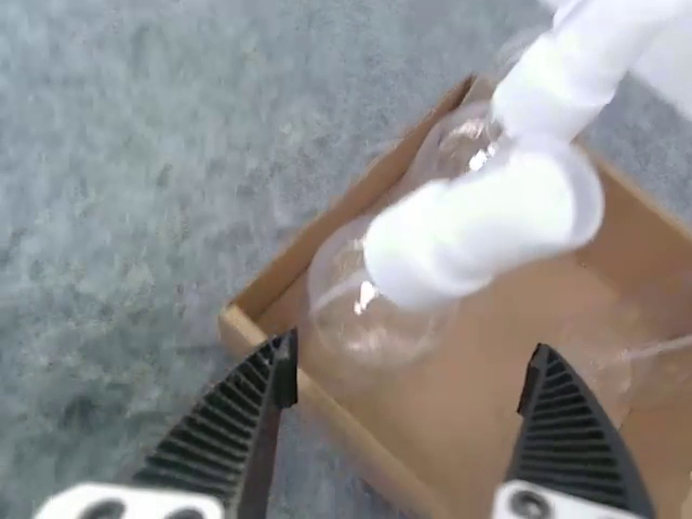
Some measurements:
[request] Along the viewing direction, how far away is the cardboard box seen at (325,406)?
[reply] 0.154 metres
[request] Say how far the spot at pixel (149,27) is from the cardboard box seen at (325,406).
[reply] 0.213 metres
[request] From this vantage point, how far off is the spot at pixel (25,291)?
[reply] 0.194 metres
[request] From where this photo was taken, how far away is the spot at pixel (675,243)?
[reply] 0.219 metres
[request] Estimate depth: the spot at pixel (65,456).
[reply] 0.176 metres
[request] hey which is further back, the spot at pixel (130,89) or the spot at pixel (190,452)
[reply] the spot at pixel (130,89)
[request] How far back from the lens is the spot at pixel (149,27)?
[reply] 0.253 metres
